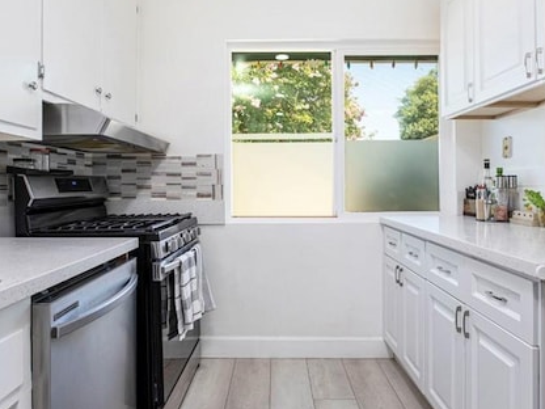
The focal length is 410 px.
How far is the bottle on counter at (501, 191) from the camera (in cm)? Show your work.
Endpoints: (500, 167), (502, 222)
True size ≈ 29.8 cm
Size in pixels = √((502 − 500)² + (222 − 167)²) = 55 px
Depth = focal length × true size ÷ size in pixels = 410 × 29.8 ÷ 55 = 222.1 cm
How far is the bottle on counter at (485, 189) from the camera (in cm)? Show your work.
Endpoints: (484, 158), (484, 221)
True size ≈ 35.8 cm
Size in pixels = 221 − 158 = 63 px
Depth = focal length × true size ÷ size in pixels = 410 × 35.8 ÷ 63 = 233.0 cm
